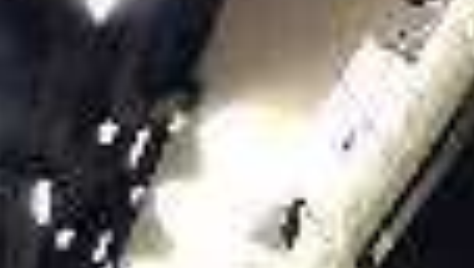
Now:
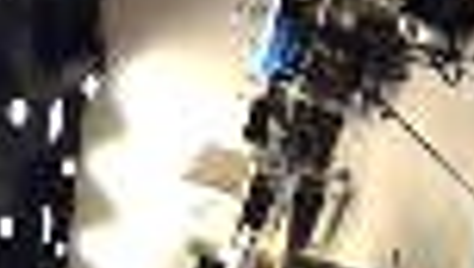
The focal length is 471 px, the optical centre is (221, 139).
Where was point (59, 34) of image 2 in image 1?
[160, 66]
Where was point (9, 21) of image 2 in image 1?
[118, 42]
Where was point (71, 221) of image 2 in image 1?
[125, 247]
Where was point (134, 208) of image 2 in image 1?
[189, 250]
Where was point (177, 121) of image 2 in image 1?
[254, 177]
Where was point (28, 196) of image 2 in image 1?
[94, 212]
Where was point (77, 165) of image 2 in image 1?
[147, 194]
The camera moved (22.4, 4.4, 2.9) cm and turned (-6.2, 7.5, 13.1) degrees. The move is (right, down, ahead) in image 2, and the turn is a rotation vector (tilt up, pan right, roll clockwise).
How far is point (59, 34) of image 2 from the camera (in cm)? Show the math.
In image 1: (160, 66)
Lens distortion: too large to triangulate
Depth by eye ~ 553.1 cm
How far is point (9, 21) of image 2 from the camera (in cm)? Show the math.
In image 1: (118, 42)
Lens distortion: too large to triangulate
Depth by eye ~ 462.4 cm
